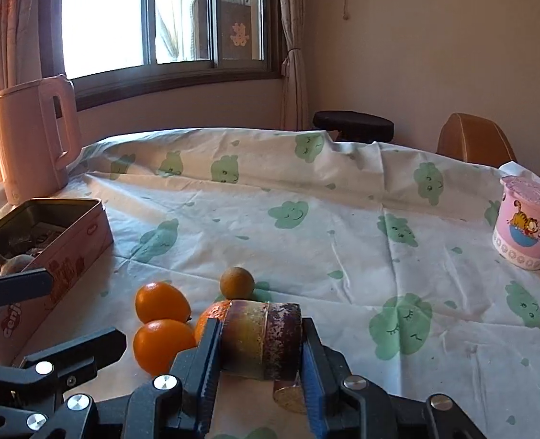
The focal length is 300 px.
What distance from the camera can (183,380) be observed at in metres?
0.074

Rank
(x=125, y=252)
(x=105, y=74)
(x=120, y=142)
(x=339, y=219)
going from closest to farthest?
(x=125, y=252) → (x=339, y=219) → (x=120, y=142) → (x=105, y=74)

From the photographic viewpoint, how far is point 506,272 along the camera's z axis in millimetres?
237

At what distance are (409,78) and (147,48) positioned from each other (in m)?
1.870

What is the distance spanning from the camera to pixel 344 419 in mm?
62

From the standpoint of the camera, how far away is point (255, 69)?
2018mm

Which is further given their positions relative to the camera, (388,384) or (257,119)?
(257,119)

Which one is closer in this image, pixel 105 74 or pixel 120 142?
pixel 120 142

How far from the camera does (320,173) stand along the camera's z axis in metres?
0.383

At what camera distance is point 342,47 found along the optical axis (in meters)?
2.126

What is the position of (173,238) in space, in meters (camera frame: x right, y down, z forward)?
(-0.097, 0.018, 0.286)

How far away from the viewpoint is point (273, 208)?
0.348 m

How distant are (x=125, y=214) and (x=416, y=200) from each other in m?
0.370

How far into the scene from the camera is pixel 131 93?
1.210 metres

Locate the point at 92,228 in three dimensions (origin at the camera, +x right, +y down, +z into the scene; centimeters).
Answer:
(-17.2, 0.5, 24.9)

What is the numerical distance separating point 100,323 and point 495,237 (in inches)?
16.68

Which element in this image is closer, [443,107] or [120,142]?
[120,142]

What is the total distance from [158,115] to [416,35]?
1977mm

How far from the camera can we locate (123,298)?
0.684ft

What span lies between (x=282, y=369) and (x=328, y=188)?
11.88 inches

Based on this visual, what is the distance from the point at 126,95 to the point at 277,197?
1214mm

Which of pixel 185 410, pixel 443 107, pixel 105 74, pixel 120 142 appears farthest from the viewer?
pixel 443 107

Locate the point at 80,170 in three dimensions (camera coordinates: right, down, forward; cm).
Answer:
(-35.6, -10.3, 47.1)
